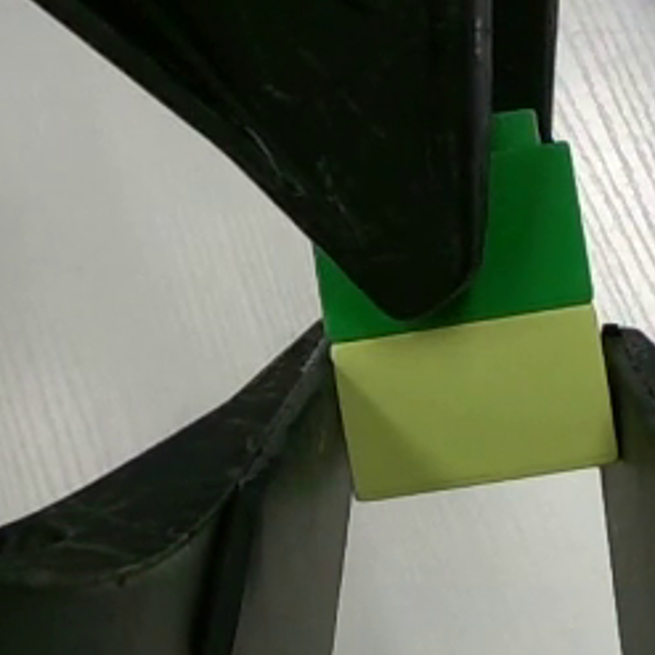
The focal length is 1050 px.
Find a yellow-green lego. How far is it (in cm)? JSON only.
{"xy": [494, 401], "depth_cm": 12.3}
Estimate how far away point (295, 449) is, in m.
0.102
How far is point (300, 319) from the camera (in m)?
0.362
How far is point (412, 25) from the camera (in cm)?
9.9
